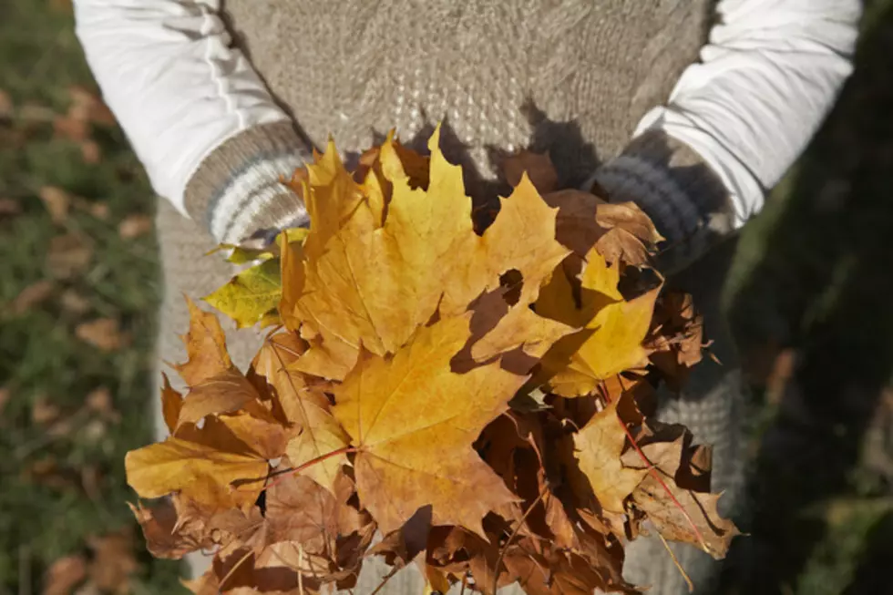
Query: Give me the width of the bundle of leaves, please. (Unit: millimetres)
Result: Around 338 millimeters, I'd say.
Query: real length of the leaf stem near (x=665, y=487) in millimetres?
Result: I'd put the leaf stem near (x=665, y=487) at 109 millimeters.
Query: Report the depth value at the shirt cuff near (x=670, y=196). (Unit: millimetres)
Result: Around 813 millimeters.
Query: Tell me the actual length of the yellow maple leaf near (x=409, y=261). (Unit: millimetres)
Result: It measures roughly 162 millimeters.
